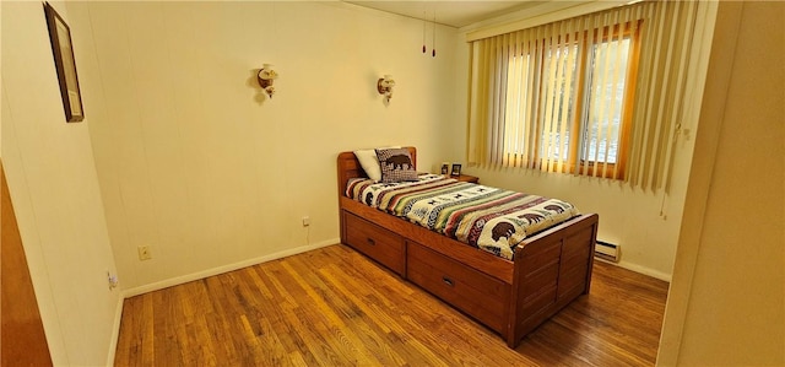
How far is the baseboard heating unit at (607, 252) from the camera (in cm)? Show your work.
Edges: (595, 248), (620, 254)
Actual size ~ 22.9 cm
Apparent size = sqrt((620 - 595)**2 + (254 - 248)**2) = 26 px
Focal length ~ 340 px
Distance = focal length * actual size / apparent size = 340 * 22.9 / 26 = 299.5 cm
